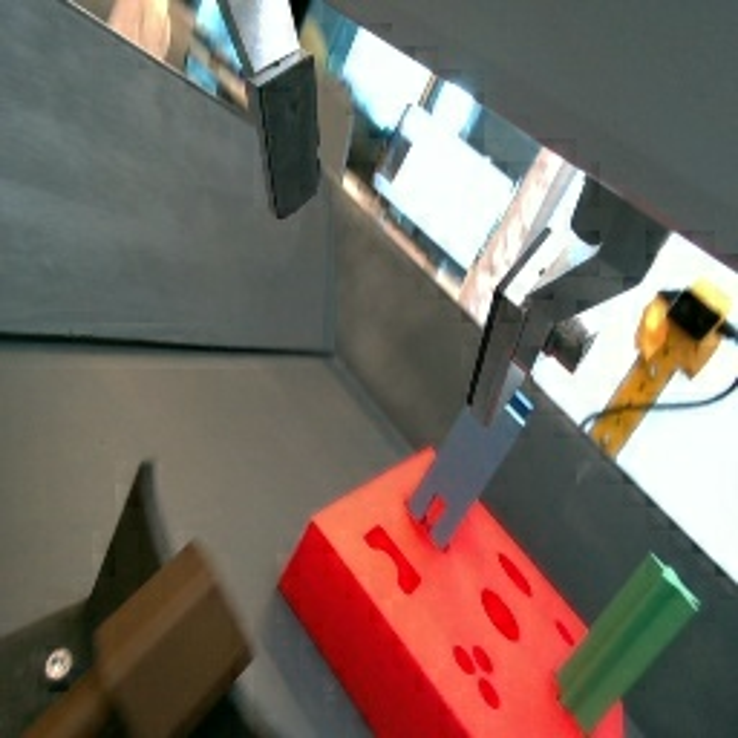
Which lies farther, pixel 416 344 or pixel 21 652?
pixel 416 344

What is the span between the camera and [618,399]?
54.9cm

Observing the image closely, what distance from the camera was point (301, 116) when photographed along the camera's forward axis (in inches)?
5.87

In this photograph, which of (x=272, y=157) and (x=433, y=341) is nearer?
(x=272, y=157)

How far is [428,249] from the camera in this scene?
97.84 inches

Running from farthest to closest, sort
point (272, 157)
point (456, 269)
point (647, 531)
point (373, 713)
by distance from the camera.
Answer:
point (456, 269) → point (647, 531) → point (373, 713) → point (272, 157)

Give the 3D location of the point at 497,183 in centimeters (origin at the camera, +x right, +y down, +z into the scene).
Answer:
(70.9, -72.3, 232.5)

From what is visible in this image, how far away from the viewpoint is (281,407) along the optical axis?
46.3 cm

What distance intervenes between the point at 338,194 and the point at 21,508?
1.732 feet

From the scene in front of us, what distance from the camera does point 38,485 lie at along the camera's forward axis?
0.249 metres

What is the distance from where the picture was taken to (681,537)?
471 mm

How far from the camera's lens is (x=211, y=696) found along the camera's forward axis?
158 mm

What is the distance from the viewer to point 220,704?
17.3 cm

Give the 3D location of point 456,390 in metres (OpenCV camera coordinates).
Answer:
(0.123, 0.021, 0.576)

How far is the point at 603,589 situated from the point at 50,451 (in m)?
0.526

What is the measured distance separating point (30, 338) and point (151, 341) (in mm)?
92

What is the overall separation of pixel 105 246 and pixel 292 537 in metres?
0.233

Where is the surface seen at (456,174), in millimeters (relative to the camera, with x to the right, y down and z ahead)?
(520, -788, 2422)

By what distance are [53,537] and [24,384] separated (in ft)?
0.318

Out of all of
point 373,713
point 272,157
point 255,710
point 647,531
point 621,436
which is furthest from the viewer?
point 621,436

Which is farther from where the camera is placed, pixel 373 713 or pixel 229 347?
pixel 229 347

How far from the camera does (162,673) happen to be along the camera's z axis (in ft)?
0.481

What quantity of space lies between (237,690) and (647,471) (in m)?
1.754
